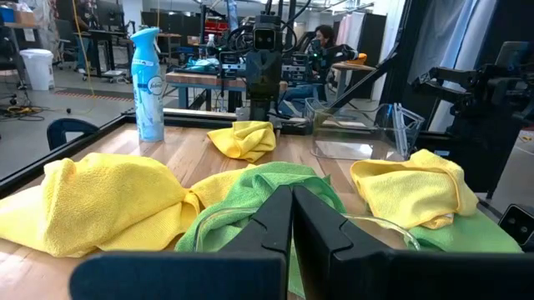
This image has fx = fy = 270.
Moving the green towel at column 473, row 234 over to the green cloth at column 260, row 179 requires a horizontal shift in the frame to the left.
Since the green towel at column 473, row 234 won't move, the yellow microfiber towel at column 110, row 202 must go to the right in the image to meet it.
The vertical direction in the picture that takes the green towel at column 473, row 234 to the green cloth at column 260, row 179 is up.
